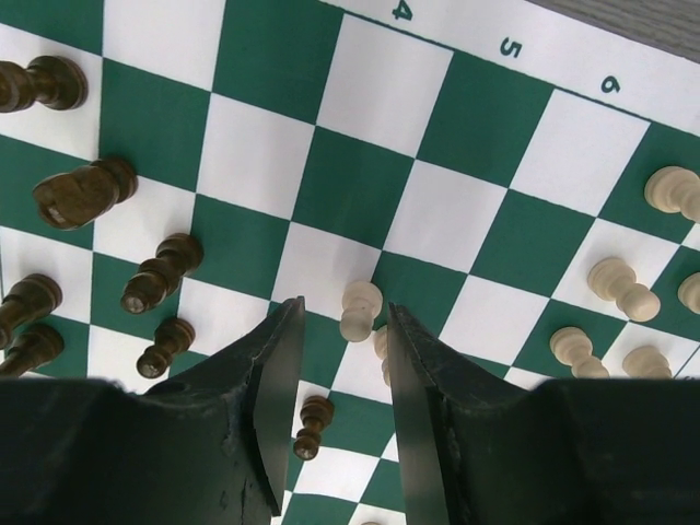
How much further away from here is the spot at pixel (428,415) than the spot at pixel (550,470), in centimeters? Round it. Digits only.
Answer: 3
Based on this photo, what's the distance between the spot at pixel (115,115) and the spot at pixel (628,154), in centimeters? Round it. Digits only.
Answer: 18
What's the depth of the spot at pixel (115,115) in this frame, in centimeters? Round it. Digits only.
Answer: 15
